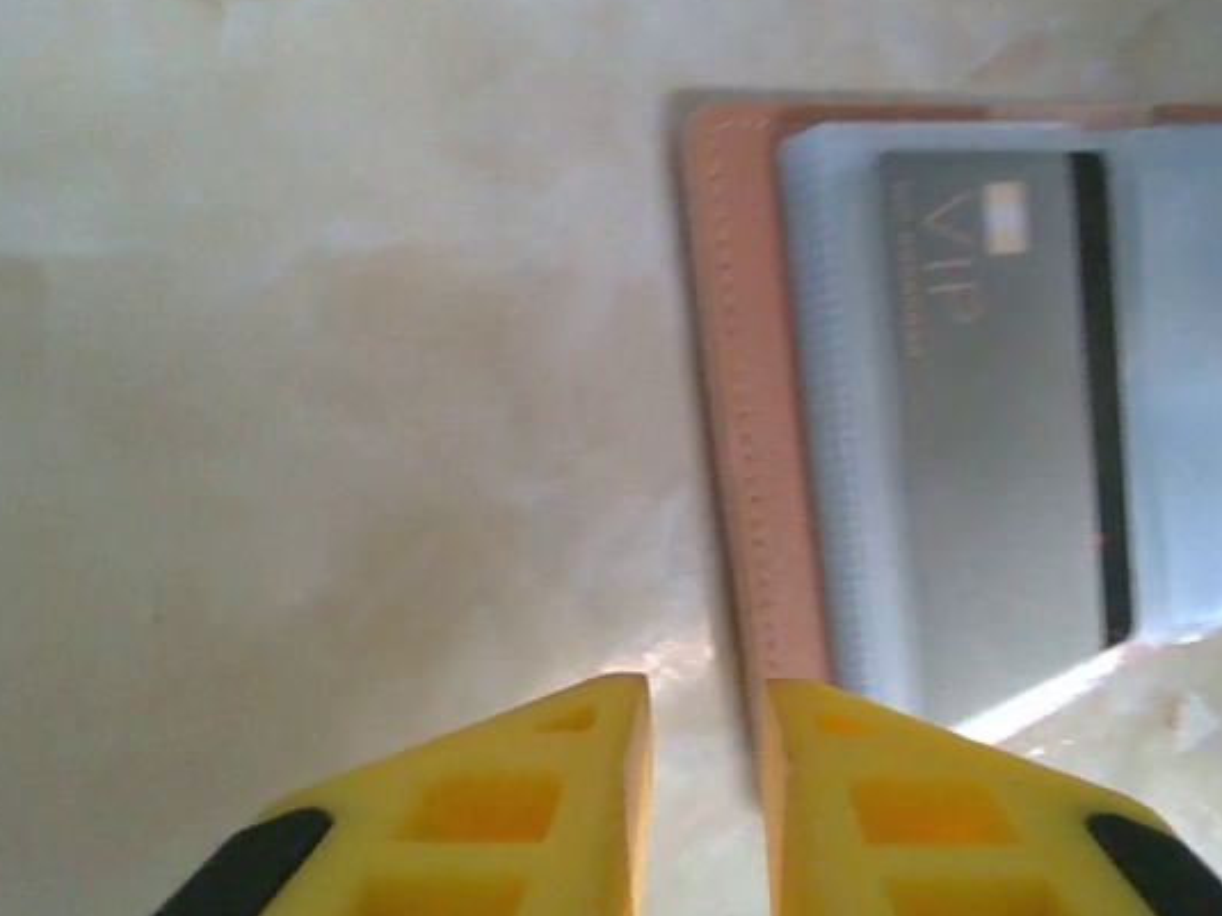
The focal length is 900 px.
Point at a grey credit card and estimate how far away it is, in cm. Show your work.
Pixel: (997, 238)
Edge pixels: (989, 154), (1022, 688)
Size in the image = sqrt((1022 - 989)**2 + (688 - 154)**2) = 535 px
Real size ~ 8.5 cm
Distance = focal length * real size / size in the image = 900 * 8.5 / 535 = 14.3 cm
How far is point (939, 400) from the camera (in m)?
0.135
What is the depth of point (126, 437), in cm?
9.3
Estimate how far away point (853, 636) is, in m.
0.129
